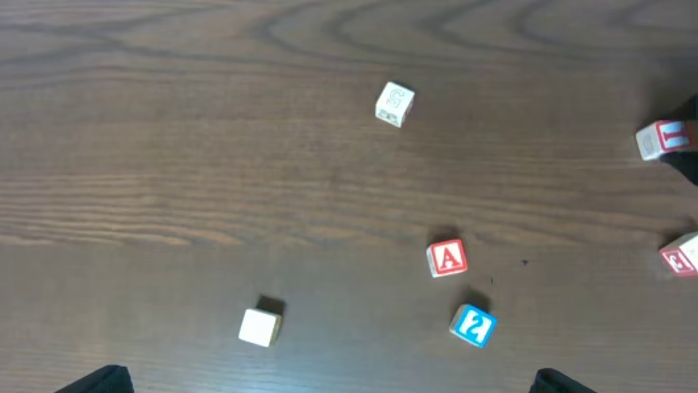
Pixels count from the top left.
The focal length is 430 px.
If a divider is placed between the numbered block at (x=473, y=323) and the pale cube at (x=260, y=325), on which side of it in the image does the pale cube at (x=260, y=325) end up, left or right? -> left
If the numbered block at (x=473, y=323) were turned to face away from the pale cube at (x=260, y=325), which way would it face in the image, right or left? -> right
